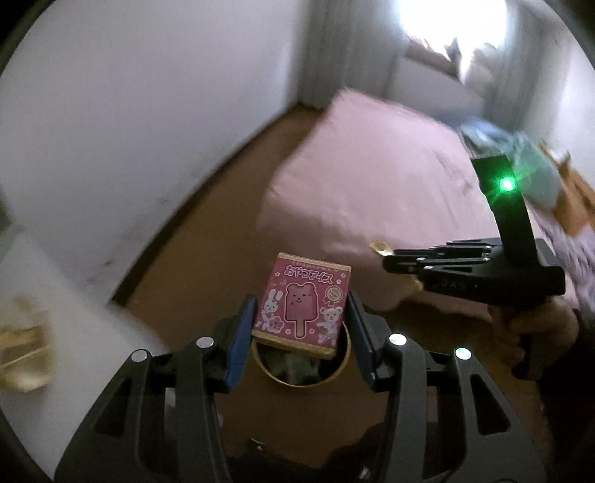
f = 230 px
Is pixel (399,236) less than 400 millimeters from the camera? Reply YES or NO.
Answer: NO
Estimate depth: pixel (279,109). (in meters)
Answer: ~1.856 meters
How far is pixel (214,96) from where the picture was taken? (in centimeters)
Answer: ~91.1 centimeters
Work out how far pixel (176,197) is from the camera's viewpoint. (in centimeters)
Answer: ~93.7 centimeters
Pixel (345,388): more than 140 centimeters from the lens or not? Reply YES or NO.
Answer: NO
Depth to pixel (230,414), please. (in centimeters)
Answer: ~54.6 centimeters
